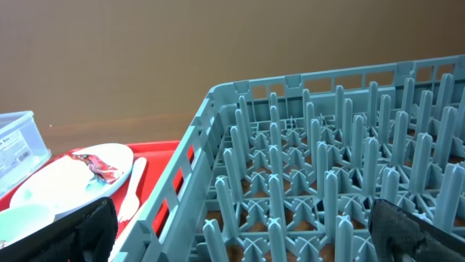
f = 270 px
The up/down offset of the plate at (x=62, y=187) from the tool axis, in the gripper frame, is 20.5 cm down.
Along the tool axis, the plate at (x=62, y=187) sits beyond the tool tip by 25.5 cm.
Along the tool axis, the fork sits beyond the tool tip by 21.7 cm.
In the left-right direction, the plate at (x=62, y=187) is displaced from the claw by 28.5 cm to the left.
